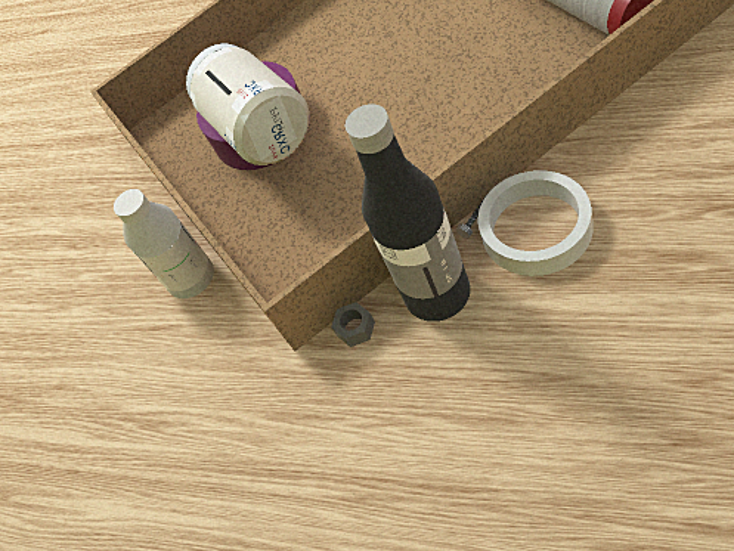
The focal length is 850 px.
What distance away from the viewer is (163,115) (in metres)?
0.993

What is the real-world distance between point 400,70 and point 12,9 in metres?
0.660

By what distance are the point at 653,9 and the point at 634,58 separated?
47mm

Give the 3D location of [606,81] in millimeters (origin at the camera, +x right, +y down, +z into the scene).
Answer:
(220, -179, 799)

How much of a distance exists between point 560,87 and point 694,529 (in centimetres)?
37.7

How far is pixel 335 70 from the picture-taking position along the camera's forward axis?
0.950m

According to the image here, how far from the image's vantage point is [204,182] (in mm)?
915

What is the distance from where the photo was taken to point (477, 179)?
30.52 inches

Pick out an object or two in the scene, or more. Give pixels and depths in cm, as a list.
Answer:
- jar [247, 104]: 76.2 cm
- bottle [164, 244]: 77.1 cm

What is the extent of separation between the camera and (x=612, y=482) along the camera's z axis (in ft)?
2.103

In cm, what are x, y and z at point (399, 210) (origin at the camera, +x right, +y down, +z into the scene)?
(2.3, -4.8, 62.6)

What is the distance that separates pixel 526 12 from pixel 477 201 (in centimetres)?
25.1

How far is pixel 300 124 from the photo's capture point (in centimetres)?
80.2

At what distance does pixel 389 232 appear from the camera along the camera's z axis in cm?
64.0

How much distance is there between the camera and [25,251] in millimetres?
941
